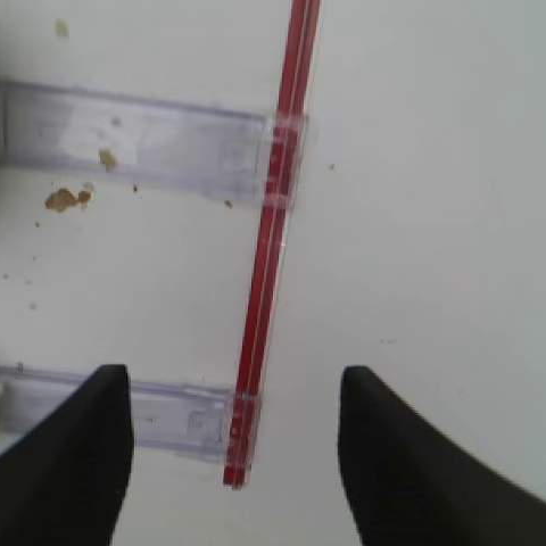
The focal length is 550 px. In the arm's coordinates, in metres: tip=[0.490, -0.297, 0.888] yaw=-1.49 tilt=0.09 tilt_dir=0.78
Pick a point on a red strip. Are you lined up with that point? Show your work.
Red strip: at (264, 292)
Going straight down, the gripper lands at: (249, 245)
Error right in the image: about 0.007 m
Error up in the image: about -0.022 m
Image right, in the arm's axes = (cos(yaw), sin(yaw)) = (cos(-1.49), sin(-1.49)) = (0.081, -0.997)
Image up, in the arm's axes = (-sin(yaw), cos(yaw)) = (0.997, 0.081)
Move = error right * image right + error up * image up = 0.007 * (0.081, -0.997) + (-0.022) * (0.997, 0.081) = (-0.021, -0.009) m
Goal = tip + move = (0.490, -0.297) + (-0.021, -0.009) = (0.469, -0.306) m
Length of the move = sqrt((-0.021)^2 + (-0.009)^2) = 0.023 m
Lined up (within 0.02 m)? 0.023 >= 0.02, so no
